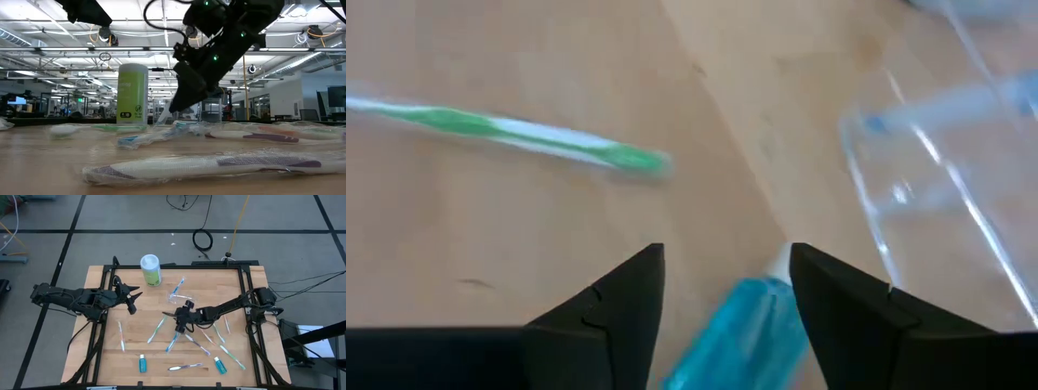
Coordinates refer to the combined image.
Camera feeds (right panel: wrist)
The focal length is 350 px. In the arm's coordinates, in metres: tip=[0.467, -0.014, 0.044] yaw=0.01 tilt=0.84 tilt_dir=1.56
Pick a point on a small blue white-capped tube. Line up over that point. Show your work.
Small blue white-capped tube: pixel (741, 318)
Going straight down, the gripper lands at: (716, 288)
Gap right in the picture ≈ 0.010 m
Gap up in the picture ≈ -0.013 m
Picture right, in the arm's axes = (cos(yaw), sin(yaw)) = (cos(0.01), sin(0.01)) = (1.000, 0.010)
Picture up, in the arm's axes = (-sin(yaw), cos(yaw)) = (-0.010, 1.000)
Move = gap right * picture right + gap up * picture up = 0.010 * (1.000, 0.010) + (-0.013) * (-0.010, 1.000) = (0.010, -0.013) m
New position = tip + move = (0.467, -0.014) + (0.010, -0.013) = (0.477, -0.027) m
Distance to move = sqrt(0.010^2 + (-0.013)^2) = 0.016 m
Lined up before moving (within 0.02 m)? 0.016 < 0.02, so yes
